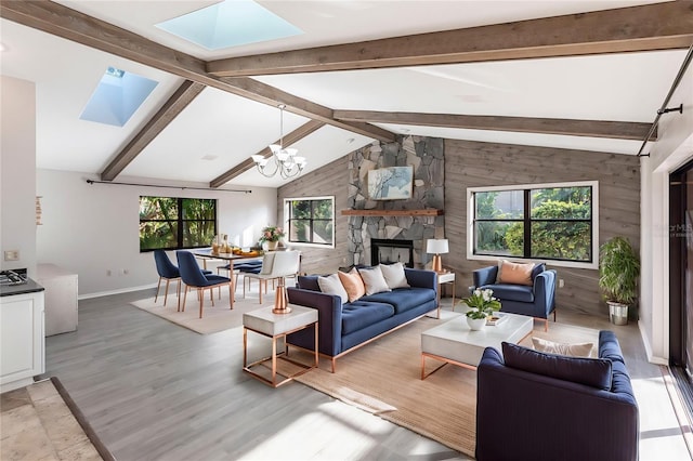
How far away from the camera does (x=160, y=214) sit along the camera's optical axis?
7867 millimetres

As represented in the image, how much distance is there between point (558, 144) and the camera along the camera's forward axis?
5.53 meters

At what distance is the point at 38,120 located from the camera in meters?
4.75

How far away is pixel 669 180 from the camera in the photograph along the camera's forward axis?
3559mm

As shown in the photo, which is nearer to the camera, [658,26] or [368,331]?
[658,26]

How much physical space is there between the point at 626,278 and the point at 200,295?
5.86 meters

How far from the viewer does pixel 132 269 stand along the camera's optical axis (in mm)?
7273

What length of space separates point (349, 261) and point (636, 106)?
609 centimetres

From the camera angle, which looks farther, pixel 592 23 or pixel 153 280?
pixel 153 280

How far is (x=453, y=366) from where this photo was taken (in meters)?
3.66

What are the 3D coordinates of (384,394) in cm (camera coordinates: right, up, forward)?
(32, -135, 306)

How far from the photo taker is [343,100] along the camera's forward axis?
17.0ft

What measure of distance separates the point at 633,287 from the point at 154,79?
673 cm

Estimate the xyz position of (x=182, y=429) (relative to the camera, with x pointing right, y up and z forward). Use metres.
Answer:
(-1.13, -1.37, 2.56)

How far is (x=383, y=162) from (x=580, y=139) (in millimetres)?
3765

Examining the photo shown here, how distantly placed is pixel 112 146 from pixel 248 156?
7.92 feet

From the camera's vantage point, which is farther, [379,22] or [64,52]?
[64,52]

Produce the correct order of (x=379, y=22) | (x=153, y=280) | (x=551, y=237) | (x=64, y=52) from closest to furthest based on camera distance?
(x=379, y=22), (x=64, y=52), (x=551, y=237), (x=153, y=280)

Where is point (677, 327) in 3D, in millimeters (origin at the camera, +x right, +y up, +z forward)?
(3185, -933, 3570)

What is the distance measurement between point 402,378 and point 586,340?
261 centimetres

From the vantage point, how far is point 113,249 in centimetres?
698

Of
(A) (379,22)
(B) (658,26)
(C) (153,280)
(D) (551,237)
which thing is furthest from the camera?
(C) (153,280)

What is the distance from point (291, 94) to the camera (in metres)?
5.23
